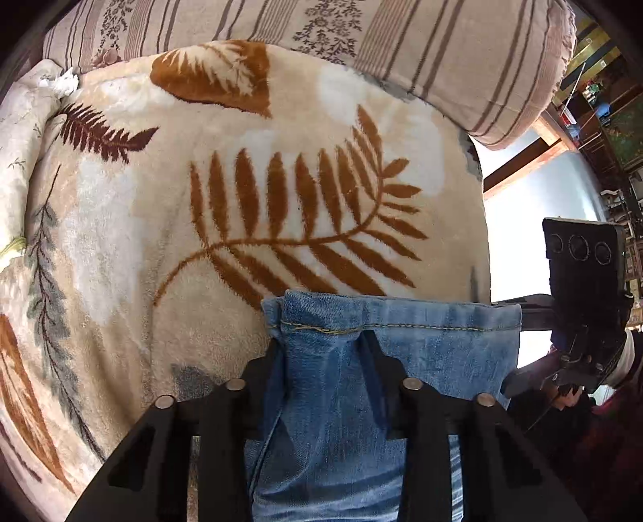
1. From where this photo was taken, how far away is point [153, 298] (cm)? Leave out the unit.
13.1
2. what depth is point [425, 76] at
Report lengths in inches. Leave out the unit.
7.5
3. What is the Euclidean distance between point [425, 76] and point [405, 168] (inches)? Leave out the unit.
5.0
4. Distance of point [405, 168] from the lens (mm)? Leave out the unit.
189
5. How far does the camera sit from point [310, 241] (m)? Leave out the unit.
0.158
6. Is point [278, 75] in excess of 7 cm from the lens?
Yep
